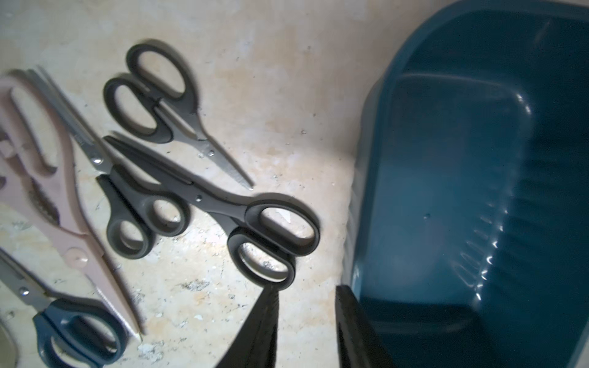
Q: How far does the camera sit from the surface at (x=250, y=294)?
A: 18.9 cm.
Q: Can you estimate how far the surface at (x=173, y=126) is from the empty box at pixel (x=445, y=190)?
A: 22.2 cm.
Q: distance from the surface at (x=134, y=196) to the surface at (x=105, y=251)?
A: 6.1 cm.
Q: What's the z-distance of the surface at (x=134, y=196) from the camera?
A: 15.7 cm.
Q: Estimate the camera's range to the empty box at pixel (x=445, y=190).
A: 17.3 cm.
